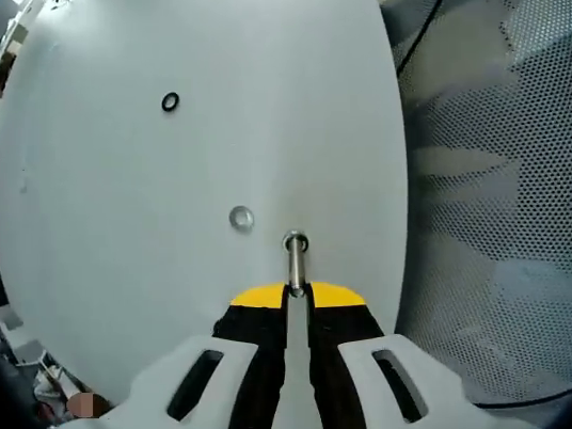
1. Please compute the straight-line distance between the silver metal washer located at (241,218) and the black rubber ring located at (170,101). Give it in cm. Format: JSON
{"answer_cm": 12.8}
